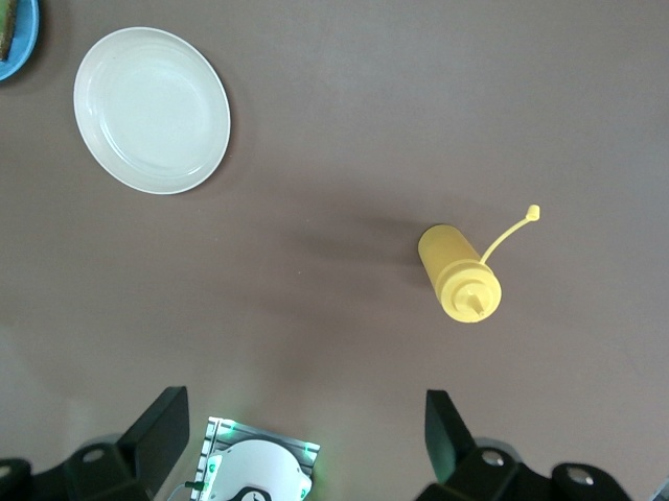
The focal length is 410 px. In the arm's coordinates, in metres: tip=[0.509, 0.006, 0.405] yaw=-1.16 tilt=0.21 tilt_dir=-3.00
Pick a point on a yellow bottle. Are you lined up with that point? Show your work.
Yellow bottle: at (465, 284)
Where the gripper would land: (342, 202)
Error right in the image ≈ 0.128 m
Error up in the image ≈ -0.049 m
Image right, in the arm's axes = (cos(yaw), sin(yaw)) = (cos(-1.16), sin(-1.16)) = (0.399, -0.917)
Image up, in the arm's axes = (-sin(yaw), cos(yaw)) = (0.917, 0.399)
Move = error right × image right + error up × image up = 0.128 × (0.399, -0.917) + (-0.049) × (0.917, 0.399) = (0.006, -0.137) m
Target = tip + move = (0.509, 0.006) + (0.006, -0.137) = (0.515, -0.131) m
Length of the move = √(0.006² + (-0.137)²) = 0.137 m
Lined up (within 0.02 m)? 0.137 ≥ 0.02, so no
